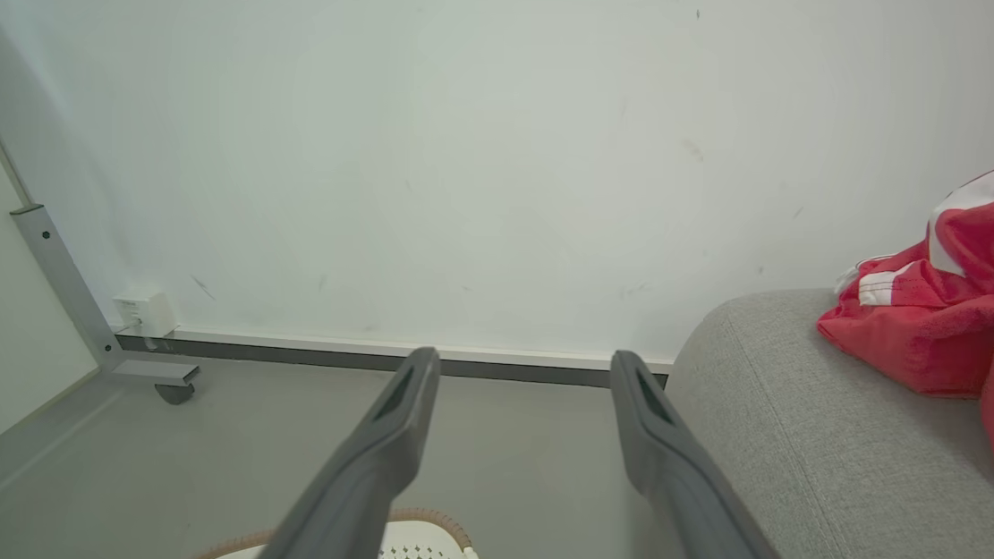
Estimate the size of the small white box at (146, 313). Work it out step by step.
Physical span ≈ 9.8 cm
Opposite edges: (136, 290), (156, 336)
Span in pixels = √((156 - 136)² + (336 - 290)²) = 50 px
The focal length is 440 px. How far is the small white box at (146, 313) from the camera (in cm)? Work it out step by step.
Depth = focal length × physical span / span in pixels = 440 × 9.8 / 50 = 86.2 cm
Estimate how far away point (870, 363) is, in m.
0.300
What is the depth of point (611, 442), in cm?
72.5
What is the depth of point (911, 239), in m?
0.612
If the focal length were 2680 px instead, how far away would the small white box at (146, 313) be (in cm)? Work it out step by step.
Depth = focal length × physical span / span in pixels = 2680 × 9.8 / 50 = 525.3 cm
